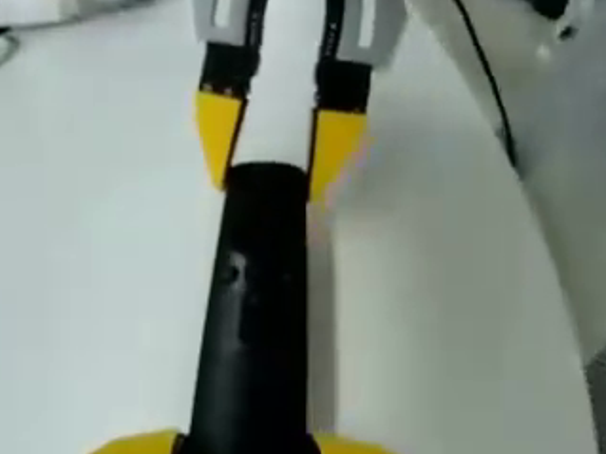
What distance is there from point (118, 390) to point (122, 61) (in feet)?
1.136

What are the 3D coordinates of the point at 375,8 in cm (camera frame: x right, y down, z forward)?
(3.3, -9.2, 15.2)

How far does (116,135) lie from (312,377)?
22.4cm

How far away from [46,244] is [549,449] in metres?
0.286

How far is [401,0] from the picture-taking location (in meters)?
0.150

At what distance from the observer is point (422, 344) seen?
6.81 inches

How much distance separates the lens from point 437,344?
173 mm

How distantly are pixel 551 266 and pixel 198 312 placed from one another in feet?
0.652

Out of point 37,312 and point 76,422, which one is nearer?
point 76,422

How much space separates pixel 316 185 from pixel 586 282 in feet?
0.628

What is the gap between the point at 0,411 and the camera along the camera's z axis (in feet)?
0.435

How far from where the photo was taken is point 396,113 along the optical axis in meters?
0.301

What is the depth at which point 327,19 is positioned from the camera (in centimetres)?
16.3

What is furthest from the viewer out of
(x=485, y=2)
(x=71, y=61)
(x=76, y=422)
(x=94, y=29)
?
(x=485, y=2)

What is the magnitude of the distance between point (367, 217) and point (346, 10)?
0.113m

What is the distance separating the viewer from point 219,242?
0.512 feet

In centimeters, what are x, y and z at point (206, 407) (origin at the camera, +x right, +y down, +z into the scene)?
(-2.9, 5.6, 11.2)

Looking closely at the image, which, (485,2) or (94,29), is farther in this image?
(485,2)

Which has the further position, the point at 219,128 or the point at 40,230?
the point at 40,230

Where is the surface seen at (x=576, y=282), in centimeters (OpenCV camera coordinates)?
(18.1, 3.4, 21.7)

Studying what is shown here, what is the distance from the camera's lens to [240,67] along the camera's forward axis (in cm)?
15.9

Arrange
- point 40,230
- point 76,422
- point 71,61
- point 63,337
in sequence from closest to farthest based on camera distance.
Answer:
point 76,422
point 63,337
point 40,230
point 71,61

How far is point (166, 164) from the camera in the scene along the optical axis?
9.86 inches
